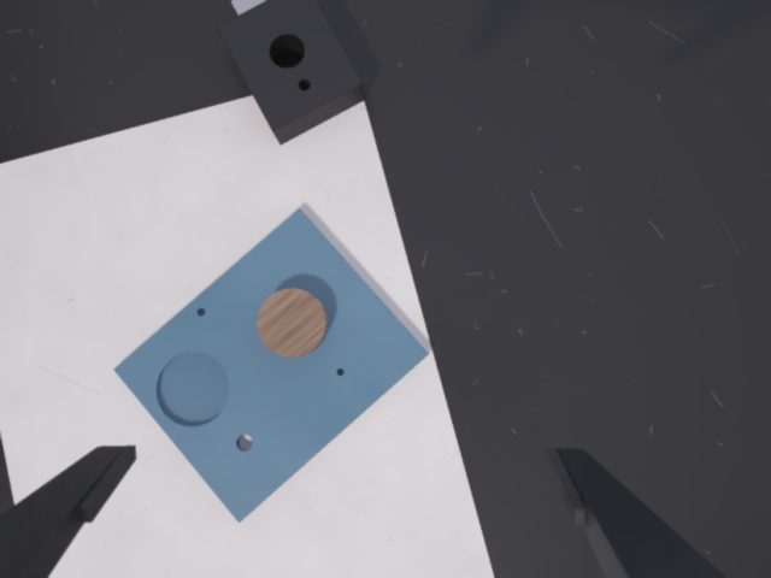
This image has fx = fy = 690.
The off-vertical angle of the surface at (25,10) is 90°.
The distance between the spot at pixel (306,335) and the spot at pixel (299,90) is 6 in.
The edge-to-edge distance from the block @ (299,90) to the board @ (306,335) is 2 in.
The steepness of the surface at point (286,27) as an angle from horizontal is 0°.
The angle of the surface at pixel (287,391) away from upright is 90°.
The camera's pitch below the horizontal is 83°.
